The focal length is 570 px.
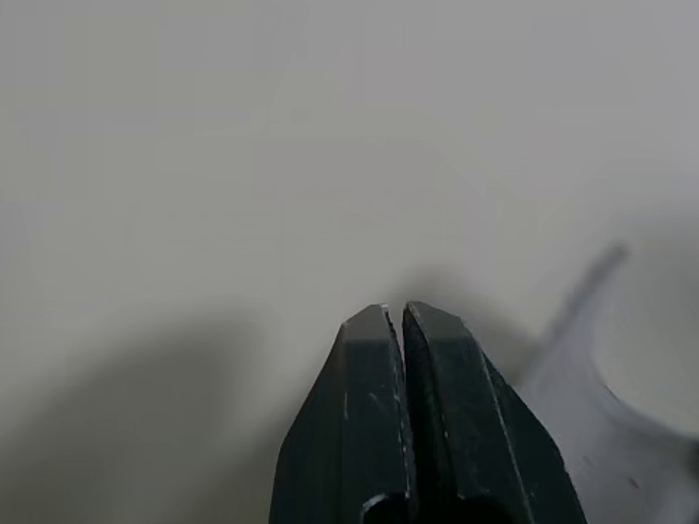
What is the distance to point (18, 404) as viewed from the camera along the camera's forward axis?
0.106 m

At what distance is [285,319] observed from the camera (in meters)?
0.131

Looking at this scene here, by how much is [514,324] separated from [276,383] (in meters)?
0.063

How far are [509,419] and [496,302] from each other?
8.3cm

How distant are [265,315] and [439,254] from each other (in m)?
0.050

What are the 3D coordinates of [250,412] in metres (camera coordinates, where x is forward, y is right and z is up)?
(0.117, -0.020, -0.031)

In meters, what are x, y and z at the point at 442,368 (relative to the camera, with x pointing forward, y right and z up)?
(0.073, 0.012, -0.014)

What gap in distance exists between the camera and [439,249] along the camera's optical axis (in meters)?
0.154

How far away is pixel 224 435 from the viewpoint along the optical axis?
113 millimetres

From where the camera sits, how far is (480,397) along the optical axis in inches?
2.71

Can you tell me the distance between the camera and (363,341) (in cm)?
8.0

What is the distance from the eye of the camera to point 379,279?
5.66 inches

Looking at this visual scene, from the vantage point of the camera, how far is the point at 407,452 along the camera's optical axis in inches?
2.47

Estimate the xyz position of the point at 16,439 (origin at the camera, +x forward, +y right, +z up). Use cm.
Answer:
(10.3, -6.1, -3.3)

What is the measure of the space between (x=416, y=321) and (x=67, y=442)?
2.76 inches

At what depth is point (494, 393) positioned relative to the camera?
0.229ft

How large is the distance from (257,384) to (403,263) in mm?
50

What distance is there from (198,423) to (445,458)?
0.066 metres
